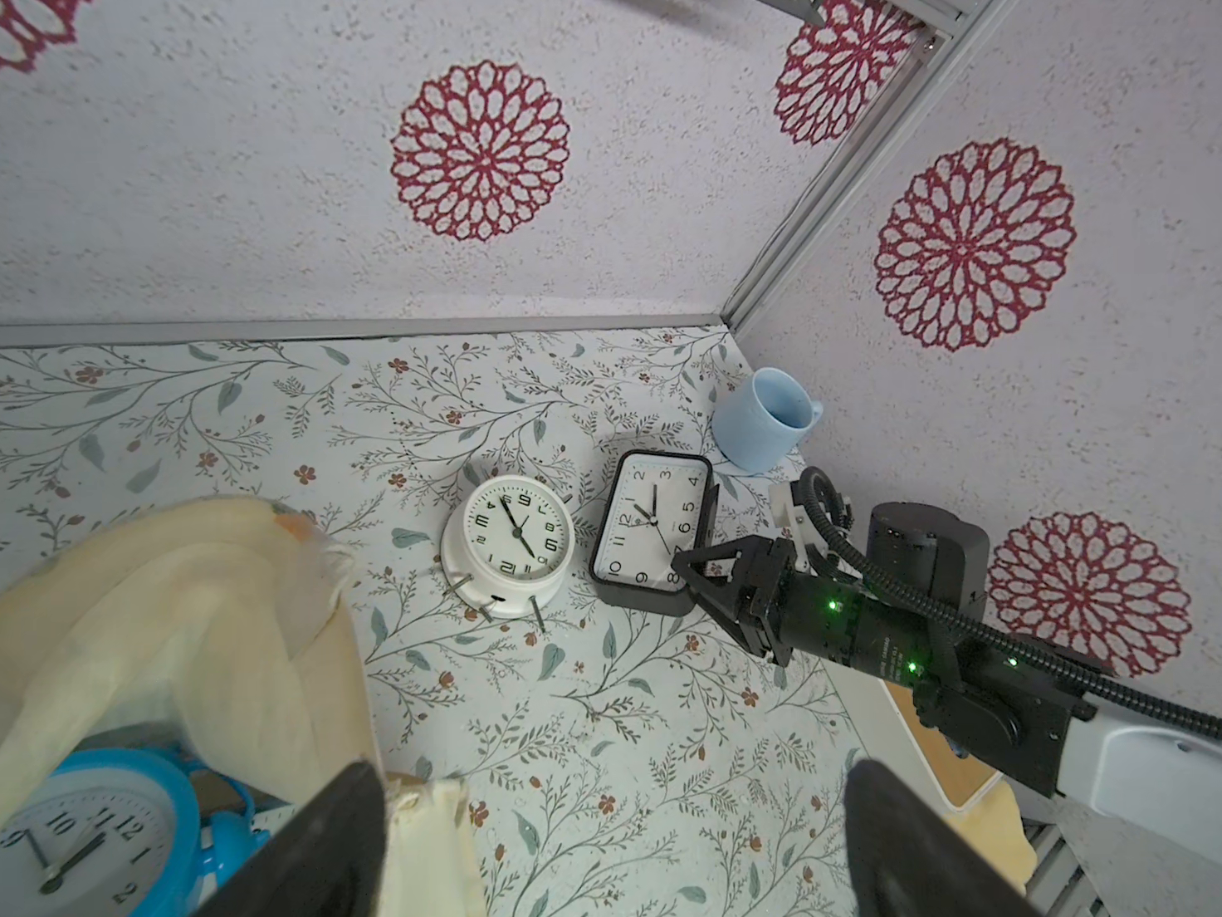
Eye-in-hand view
**8 centimetres wide hole, the white rounded clock near (509, 528) pass or not**
No.

**How far from the camera would you say the black clock near (658, 517) is, in centimetres?**
55.0

